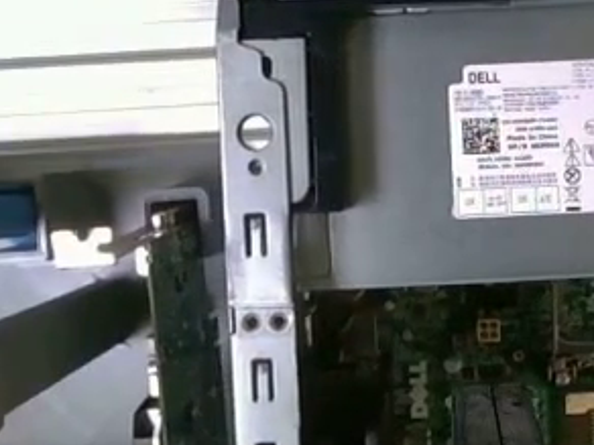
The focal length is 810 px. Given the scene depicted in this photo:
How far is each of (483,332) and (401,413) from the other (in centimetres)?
5.5

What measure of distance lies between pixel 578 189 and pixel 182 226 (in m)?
0.18

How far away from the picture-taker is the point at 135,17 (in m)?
0.39

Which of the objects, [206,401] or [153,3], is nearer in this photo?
[206,401]

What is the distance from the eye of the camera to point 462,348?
1.194 feet

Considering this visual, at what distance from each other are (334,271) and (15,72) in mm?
239

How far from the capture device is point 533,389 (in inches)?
14.21

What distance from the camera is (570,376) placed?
1.169ft

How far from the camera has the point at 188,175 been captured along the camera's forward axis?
387 mm

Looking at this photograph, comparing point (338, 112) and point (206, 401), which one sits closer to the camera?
point (338, 112)

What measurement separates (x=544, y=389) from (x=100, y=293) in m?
0.20

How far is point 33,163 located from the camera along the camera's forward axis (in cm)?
40.1

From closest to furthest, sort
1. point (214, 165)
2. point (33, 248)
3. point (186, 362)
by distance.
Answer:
1. point (186, 362)
2. point (33, 248)
3. point (214, 165)

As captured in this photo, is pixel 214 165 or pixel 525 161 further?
pixel 214 165

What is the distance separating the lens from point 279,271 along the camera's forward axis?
0.21 m

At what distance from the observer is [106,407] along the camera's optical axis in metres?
0.40

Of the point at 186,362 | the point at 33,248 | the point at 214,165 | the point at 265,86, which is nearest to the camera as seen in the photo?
the point at 265,86

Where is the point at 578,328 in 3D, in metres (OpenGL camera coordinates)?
(0.128, -0.049, -0.355)

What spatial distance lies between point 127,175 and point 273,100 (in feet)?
0.64

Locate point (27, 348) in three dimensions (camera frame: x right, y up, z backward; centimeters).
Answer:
(-9.2, -4.3, -30.2)

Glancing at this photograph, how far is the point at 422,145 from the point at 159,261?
134mm

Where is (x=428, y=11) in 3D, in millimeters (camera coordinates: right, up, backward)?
(36, 58, -217)

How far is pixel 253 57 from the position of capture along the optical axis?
0.693ft
